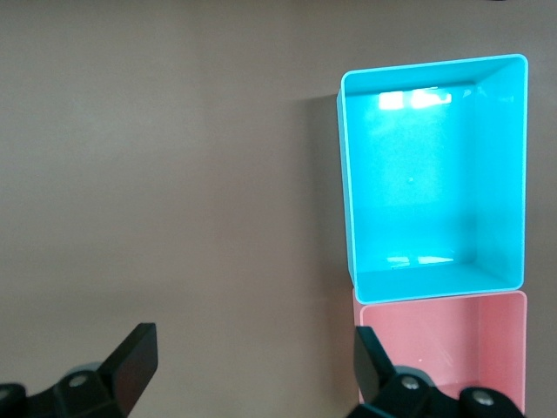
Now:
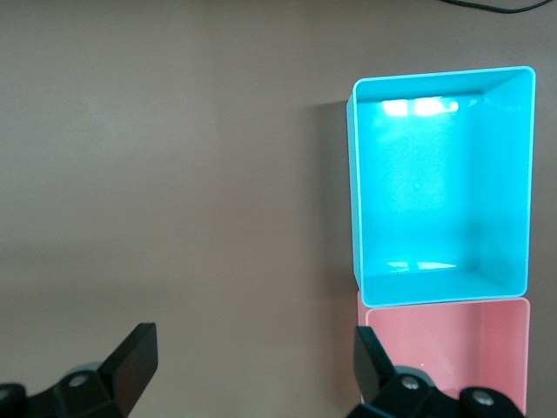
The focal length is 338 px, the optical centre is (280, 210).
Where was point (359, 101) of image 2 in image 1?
[348, 94]
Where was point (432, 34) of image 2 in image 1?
[423, 24]
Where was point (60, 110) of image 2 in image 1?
[46, 111]
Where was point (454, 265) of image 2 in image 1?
[451, 258]
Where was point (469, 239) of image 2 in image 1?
[465, 233]
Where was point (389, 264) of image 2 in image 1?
[385, 259]
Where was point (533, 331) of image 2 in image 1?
[531, 324]
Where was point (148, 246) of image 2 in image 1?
[139, 247]
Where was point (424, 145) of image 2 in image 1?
[417, 138]
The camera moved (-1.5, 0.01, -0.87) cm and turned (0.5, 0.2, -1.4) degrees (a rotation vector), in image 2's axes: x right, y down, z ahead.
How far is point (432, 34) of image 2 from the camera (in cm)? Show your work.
Match in image 1: (423, 24)
Lens distortion: small
With the camera's turn undone = (423, 24) rotated by (-0.5, -0.2, 1.4) degrees = (425, 32)
Shift in x = 425 - 432 = -7 px, too small to triangulate
Depth by eye: about 52.5 cm
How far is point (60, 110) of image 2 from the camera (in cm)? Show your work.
Match in image 1: (46, 111)
Lens distortion: small
With the camera's turn undone = (46, 111) rotated by (-0.5, -0.2, 1.4) degrees = (47, 108)
Shift in x = 47 - 60 = -13 px
Pixels from centre = 47 - 280 = -233 px
Depth = (focal length * move right - pixels from centre * move ahead) / shift = (338 * (-1.5) - (-233) * (-0.87)) / (-13) = (-507 - 202.71) / (-13) = -709.71 / (-13) = 54.6 cm
